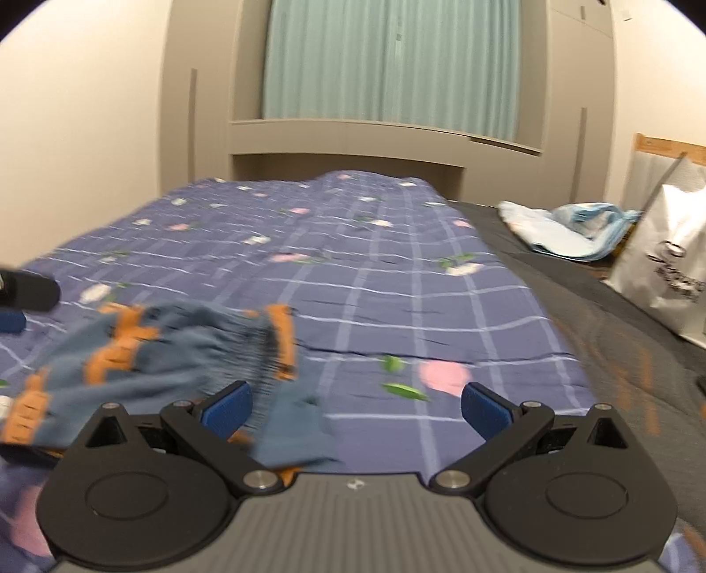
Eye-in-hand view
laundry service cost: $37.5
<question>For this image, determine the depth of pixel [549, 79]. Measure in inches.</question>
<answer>around 50.7 inches</answer>
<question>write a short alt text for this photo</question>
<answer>a robot gripper faces a folded blue and orange garment on a patterned sheet.</answer>
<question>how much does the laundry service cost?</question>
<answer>it costs $37.5</answer>
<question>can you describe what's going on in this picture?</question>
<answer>a black two-fingered gripper with blue pads is held over a bed covered in a purple-blue sheet with white grid lines and flowers. a folded piece of blue clothing with orange patches lies on the left side of the bed. behind it are pale cabinets and light teal curtains, with a shiny whitish bag off to the right.</answer>
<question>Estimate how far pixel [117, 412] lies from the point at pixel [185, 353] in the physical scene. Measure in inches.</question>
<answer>around 4.5 inches</answer>
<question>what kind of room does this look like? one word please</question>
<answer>bedroom</answer>
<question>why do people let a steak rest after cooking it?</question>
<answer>resting helps the meat hold onto its juices when you cut it.</answer>
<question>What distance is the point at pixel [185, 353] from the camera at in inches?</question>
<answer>around 7.0 inches</answer>
